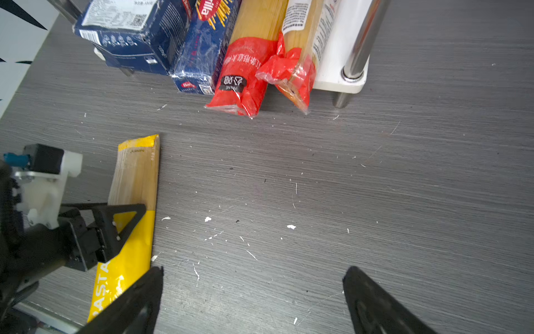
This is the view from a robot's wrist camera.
Tell me whether the wide Barilla box at (x=136, y=30) sits left of the fingers. Answer yes or no.
=> yes
Where along the depth axis is the wide Barilla box at (x=136, y=30), counting from the camera (cm)? Reply in plain English.
=> It's 26.3 centimeters away.
wrist cam: the wide Barilla box at (x=136, y=30) above or below the jaws' center line, how far
In cm, please. Reply in plain English.
=> 13.1 centimeters up in the wrist view.
